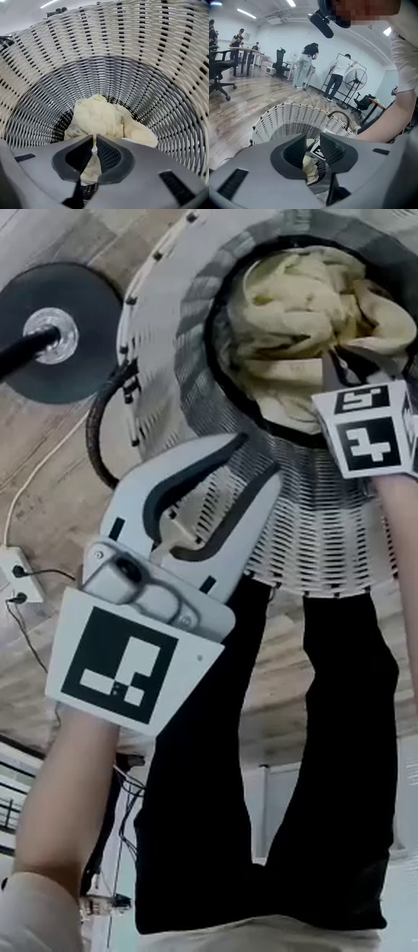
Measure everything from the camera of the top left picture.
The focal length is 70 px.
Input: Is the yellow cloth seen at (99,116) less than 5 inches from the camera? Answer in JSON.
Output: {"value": false}
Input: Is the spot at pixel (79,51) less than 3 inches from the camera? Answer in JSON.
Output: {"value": false}
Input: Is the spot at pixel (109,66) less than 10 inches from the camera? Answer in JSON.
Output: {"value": true}
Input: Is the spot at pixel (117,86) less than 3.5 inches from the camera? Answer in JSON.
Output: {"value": false}
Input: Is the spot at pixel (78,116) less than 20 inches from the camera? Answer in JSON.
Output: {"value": true}
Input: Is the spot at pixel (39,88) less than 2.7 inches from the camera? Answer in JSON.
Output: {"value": false}
